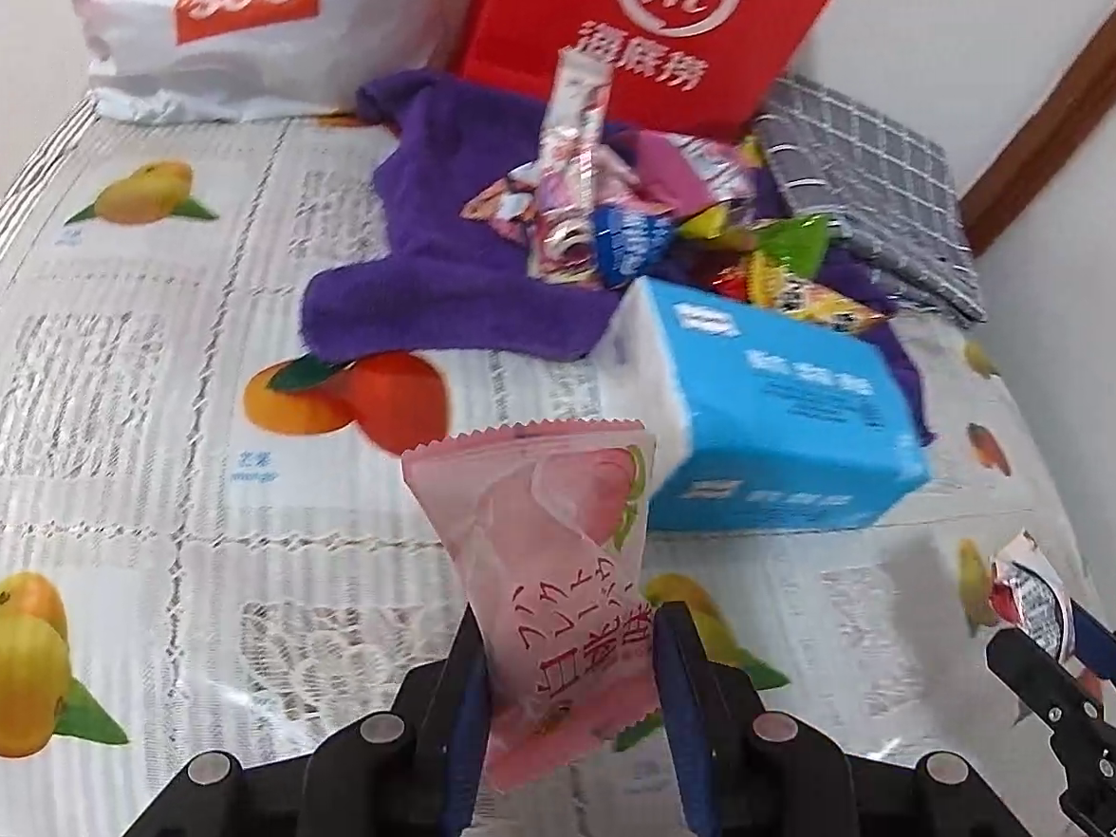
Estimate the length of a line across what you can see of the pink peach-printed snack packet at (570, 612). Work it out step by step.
Physical size ~ 6.4 cm
Edge pixels: (520, 425), (605, 738)
Size in the image = sqrt((605 - 520)**2 + (738 - 425)**2) = 324 px
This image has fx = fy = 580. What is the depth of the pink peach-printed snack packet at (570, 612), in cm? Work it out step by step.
Distance = focal length * physical size / size in the image = 580 * 6.4 / 324 = 11.5 cm
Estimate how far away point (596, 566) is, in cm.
10.9
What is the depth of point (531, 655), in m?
0.100
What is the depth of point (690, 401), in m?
0.200
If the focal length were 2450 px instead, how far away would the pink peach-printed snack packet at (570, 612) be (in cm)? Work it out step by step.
Distance = focal length * physical size / size in the image = 2450 * 6.4 / 324 = 48.4 cm
